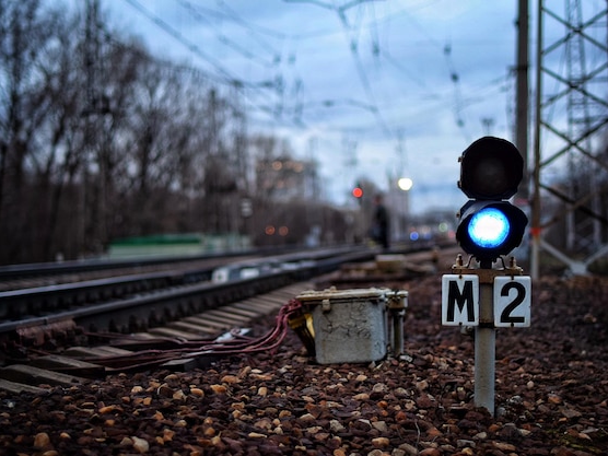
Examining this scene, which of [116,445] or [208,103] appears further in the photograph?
[208,103]

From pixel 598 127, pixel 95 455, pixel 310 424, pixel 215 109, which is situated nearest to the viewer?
pixel 95 455

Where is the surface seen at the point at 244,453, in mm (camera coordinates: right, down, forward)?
(-318, 1202, 3682)

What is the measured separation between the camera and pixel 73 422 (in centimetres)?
389

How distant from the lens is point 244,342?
6446 mm

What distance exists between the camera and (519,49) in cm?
1283

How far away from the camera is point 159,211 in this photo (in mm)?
49173

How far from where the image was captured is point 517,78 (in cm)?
1270

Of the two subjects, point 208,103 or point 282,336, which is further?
point 208,103

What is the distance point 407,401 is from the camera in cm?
478

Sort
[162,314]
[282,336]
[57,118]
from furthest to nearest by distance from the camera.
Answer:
1. [57,118]
2. [162,314]
3. [282,336]

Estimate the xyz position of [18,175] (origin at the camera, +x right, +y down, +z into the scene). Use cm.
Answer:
(-1439, -264, 3474)

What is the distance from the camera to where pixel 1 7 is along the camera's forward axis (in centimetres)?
2997

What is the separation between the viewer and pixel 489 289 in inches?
179

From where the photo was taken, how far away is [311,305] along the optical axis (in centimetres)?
592

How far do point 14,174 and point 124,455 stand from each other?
1357 inches

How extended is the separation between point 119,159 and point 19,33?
48.4ft

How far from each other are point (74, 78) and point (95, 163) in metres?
8.52

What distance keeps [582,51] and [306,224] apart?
54.6 m

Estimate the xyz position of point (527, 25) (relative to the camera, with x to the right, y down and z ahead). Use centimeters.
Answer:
(420, -380, 1294)

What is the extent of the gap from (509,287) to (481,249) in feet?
0.98

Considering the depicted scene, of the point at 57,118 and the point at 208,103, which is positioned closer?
the point at 57,118

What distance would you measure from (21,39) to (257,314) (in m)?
26.5
